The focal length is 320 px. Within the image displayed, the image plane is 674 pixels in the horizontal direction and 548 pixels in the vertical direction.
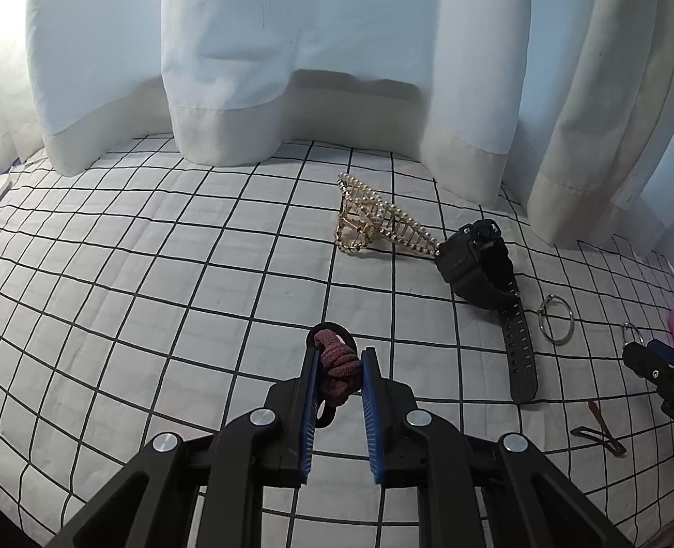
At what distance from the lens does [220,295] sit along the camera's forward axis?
21.7 centimetres

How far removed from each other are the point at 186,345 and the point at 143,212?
15.5 centimetres

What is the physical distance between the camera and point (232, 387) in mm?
178

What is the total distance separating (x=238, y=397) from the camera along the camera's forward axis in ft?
0.574

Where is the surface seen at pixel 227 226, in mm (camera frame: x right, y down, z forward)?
(-93, -41, 259)

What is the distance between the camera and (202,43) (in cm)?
21.2

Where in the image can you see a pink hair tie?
(337, 366)

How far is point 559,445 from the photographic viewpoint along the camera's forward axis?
164 mm

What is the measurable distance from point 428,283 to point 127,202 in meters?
0.299

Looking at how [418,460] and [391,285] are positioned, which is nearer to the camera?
[418,460]

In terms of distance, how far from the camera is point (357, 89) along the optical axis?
308 millimetres

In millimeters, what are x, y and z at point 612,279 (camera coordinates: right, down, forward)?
(334, 5, 278)

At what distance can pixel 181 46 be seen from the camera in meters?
0.215

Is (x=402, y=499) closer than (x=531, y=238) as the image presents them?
Yes

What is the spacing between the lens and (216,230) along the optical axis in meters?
0.255

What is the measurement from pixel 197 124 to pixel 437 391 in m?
0.321

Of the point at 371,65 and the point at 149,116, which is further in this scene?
the point at 149,116

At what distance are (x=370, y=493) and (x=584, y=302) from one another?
271 mm
